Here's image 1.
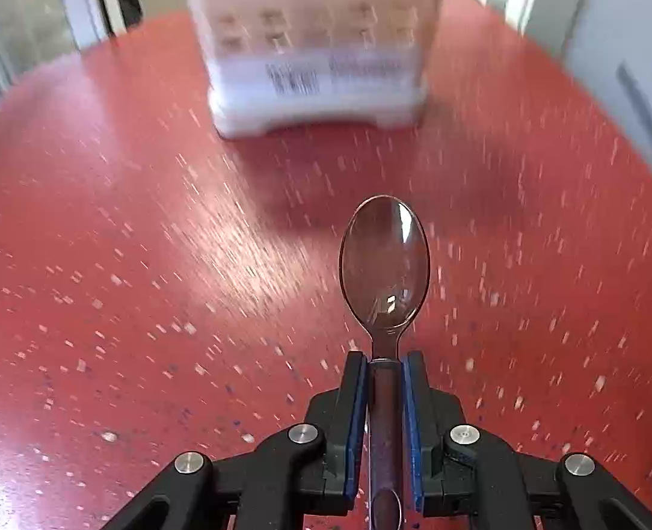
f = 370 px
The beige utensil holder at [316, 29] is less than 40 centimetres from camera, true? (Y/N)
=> Y
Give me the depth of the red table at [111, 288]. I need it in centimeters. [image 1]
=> 19.5
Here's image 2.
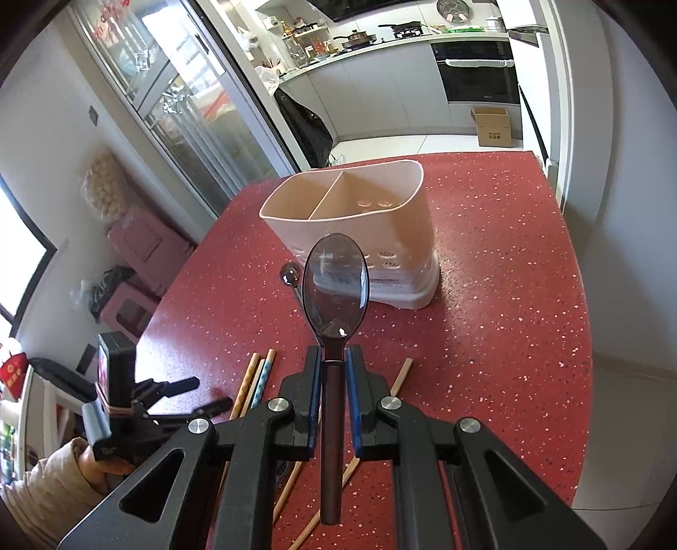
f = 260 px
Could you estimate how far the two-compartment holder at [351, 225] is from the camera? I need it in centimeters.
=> 19.4
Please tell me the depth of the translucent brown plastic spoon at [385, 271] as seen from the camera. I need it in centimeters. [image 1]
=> 13.5
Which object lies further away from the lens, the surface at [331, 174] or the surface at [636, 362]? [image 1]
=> surface at [331, 174]
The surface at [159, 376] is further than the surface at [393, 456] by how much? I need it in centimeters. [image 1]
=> 7.5
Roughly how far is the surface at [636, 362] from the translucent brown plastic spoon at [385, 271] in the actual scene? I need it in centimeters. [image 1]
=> 16.1
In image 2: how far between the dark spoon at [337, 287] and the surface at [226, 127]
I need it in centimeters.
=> 85.5
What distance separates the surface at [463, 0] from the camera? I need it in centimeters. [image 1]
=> 42.5
